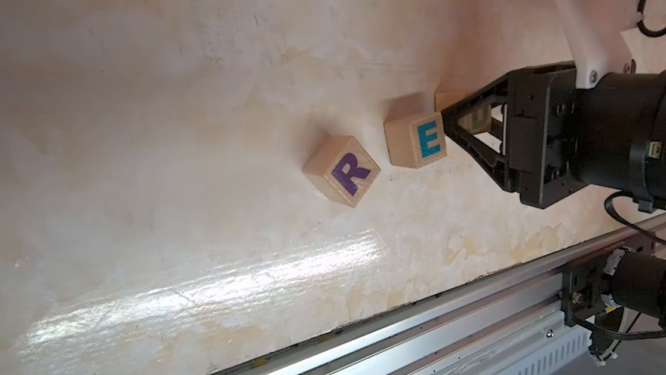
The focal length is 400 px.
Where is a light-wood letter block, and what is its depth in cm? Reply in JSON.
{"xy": [415, 135], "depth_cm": 25.7}
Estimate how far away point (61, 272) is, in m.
0.19
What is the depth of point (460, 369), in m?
0.36
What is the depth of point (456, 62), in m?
0.30
